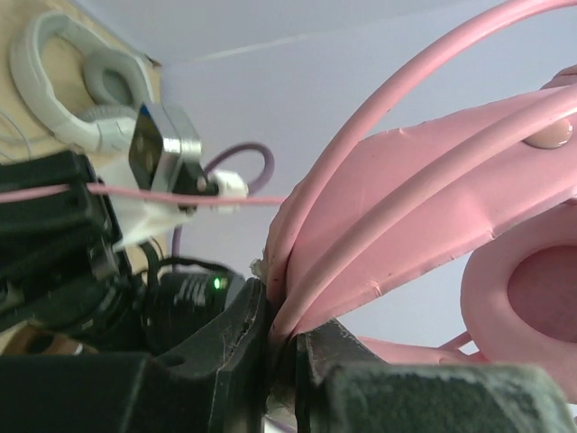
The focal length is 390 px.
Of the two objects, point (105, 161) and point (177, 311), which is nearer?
point (177, 311)

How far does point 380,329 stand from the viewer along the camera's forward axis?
70.3 cm

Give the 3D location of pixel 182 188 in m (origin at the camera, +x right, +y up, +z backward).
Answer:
(-0.056, 0.015, -0.209)

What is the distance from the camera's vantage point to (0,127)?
480 mm

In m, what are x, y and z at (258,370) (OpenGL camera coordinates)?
(-0.007, -0.038, -0.095)

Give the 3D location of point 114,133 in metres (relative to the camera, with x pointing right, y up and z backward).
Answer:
(-0.249, 0.120, -0.567)

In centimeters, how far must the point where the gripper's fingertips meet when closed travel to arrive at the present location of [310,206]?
5.6

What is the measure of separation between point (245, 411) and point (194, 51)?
868mm

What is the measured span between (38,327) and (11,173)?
0.088 metres

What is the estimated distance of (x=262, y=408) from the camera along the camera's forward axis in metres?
0.104

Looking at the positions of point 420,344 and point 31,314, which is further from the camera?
point 420,344

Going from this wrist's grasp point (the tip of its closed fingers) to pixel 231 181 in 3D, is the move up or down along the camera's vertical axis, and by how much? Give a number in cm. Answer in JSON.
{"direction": "up", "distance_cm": 4.6}

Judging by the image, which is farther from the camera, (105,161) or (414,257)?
(105,161)

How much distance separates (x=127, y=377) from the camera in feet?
0.122

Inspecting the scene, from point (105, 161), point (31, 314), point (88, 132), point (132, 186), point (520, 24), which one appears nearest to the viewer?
point (31, 314)

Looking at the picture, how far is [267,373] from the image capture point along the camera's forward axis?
0.103 m

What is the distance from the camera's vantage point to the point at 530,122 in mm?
80

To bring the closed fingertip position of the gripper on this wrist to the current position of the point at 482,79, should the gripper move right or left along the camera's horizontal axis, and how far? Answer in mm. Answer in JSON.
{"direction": "right", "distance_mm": 367}

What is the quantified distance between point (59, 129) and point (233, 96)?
386 mm

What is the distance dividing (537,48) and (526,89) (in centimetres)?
8.3

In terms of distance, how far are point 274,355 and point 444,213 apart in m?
0.055

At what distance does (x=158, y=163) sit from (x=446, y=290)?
61.8 centimetres

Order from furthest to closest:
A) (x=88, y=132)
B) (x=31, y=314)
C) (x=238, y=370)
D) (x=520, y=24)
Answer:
(x=520, y=24)
(x=88, y=132)
(x=31, y=314)
(x=238, y=370)

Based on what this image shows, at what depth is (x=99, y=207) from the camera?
0.633 feet

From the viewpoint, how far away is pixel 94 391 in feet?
0.107

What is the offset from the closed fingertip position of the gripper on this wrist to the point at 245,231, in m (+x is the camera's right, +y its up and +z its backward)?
(-0.085, -0.004, -0.643)

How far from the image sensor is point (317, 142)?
0.779 metres
